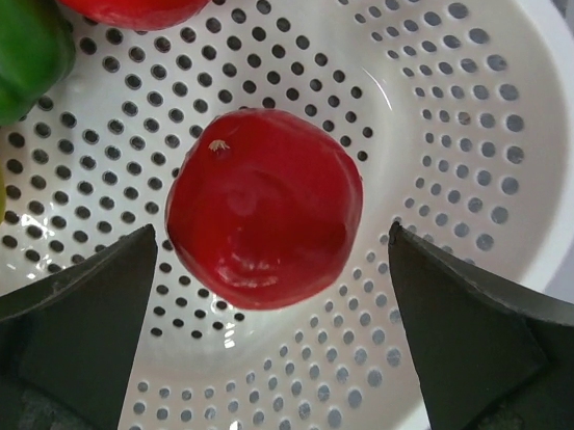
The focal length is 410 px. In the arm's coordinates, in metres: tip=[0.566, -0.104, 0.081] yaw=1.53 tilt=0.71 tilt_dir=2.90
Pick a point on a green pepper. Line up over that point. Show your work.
Green pepper: at (9, 41)
Where the gripper would land: (271, 238)
Error right in the image ≈ -0.084 m
Error up in the image ≈ 0.069 m
Image right, in the arm's axes = (cos(yaw), sin(yaw)) = (cos(1.53), sin(1.53)) = (0.041, 0.999)
Image up, in the arm's axes = (-sin(yaw), cos(yaw)) = (-0.999, 0.041)
Move = error right * image right + error up * image up = -0.084 * (0.041, 0.999) + 0.069 * (-0.999, 0.041) = (-0.072, -0.081) m
New position = tip + move = (0.566, -0.104) + (-0.072, -0.081) = (0.494, -0.185) m
Distance to move = sqrt((-0.072)^2 + (-0.081)^2) = 0.108 m
Lined up already (within 0.02 m)? 0.108 >= 0.02, so no
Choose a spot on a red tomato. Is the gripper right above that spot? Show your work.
Red tomato: at (263, 209)
Where the gripper would land: (271, 238)
Error right in the image ≈ -0.005 m
Error up in the image ≈ 0.014 m
Image right, in the arm's axes = (cos(yaw), sin(yaw)) = (cos(1.53), sin(1.53)) = (0.041, 0.999)
Image up, in the arm's axes = (-sin(yaw), cos(yaw)) = (-0.999, 0.041)
Move = error right * image right + error up * image up = -0.005 * (0.041, 0.999) + 0.014 * (-0.999, 0.041) = (-0.014, -0.004) m
New position = tip + move = (0.566, -0.104) + (-0.014, -0.004) = (0.552, -0.108) m
Distance to move = sqrt((-0.014)^2 + (-0.004)^2) = 0.015 m
Lined up (within 0.02 m)? 0.015 < 0.02, so yes
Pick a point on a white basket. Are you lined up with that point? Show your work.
White basket: at (418, 45)
Where the gripper would land: (271, 238)
Error right in the image ≈ 0.064 m
Error up in the image ≈ 0.072 m
Image right, in the arm's axes = (cos(yaw), sin(yaw)) = (cos(1.53), sin(1.53)) = (0.041, 0.999)
Image up, in the arm's axes = (-sin(yaw), cos(yaw)) = (-0.999, 0.041)
Move = error right * image right + error up * image up = 0.064 * (0.041, 0.999) + 0.072 * (-0.999, 0.041) = (-0.069, 0.067) m
New position = tip + move = (0.566, -0.104) + (-0.069, 0.067) = (0.497, -0.037) m
Distance to move = sqrt((-0.069)^2 + 0.067^2) = 0.096 m
Lined up (within 0.02 m)? 0.096 >= 0.02, so no
